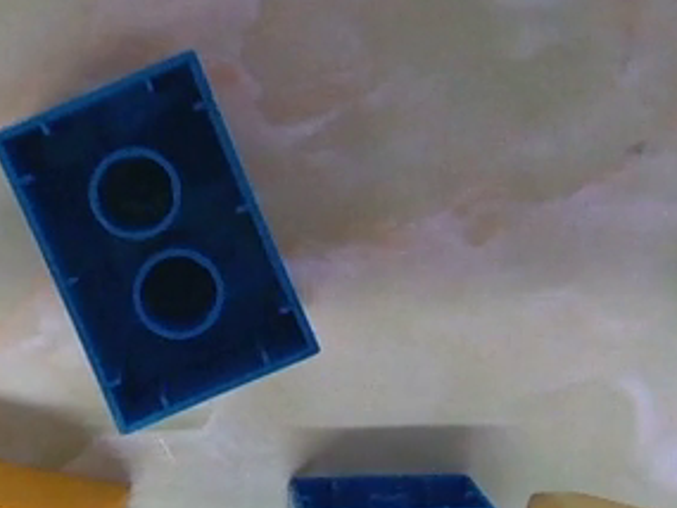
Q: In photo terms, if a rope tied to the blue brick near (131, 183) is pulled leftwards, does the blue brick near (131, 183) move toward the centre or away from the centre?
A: Away from the centre
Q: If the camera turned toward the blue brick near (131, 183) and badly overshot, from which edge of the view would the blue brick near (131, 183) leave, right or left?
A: Right
